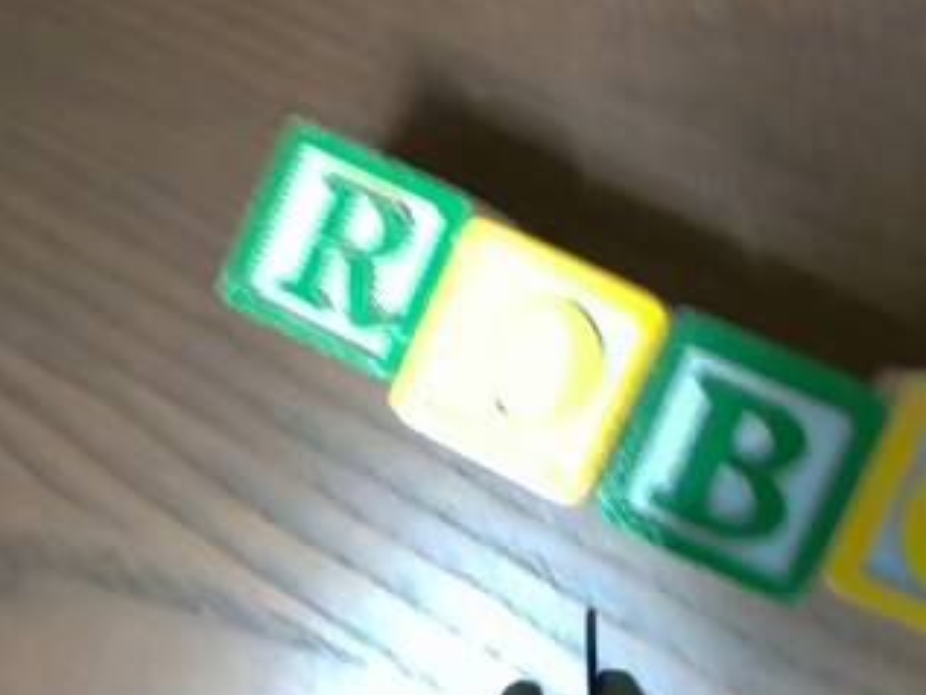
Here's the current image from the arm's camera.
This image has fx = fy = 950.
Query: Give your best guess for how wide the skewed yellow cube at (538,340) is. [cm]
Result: ~3.0 cm.
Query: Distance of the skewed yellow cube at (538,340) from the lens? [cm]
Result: ~12.6 cm.
